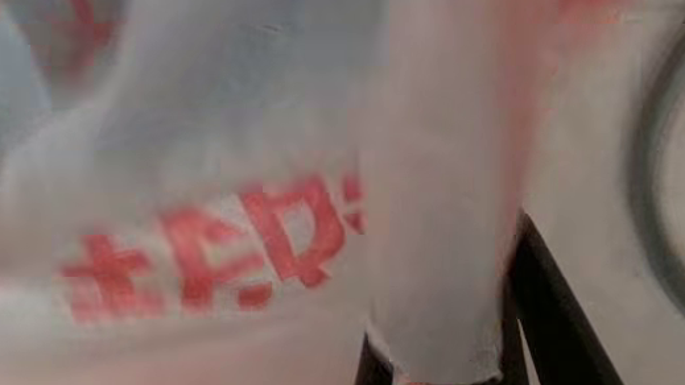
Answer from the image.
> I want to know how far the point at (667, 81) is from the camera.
39.8 centimeters
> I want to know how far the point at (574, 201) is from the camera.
41.9 centimeters
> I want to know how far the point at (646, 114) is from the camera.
40.2 centimeters
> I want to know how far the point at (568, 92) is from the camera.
40.4 centimeters
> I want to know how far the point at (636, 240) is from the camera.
42.4 centimeters
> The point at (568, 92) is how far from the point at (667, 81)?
4.7 centimeters
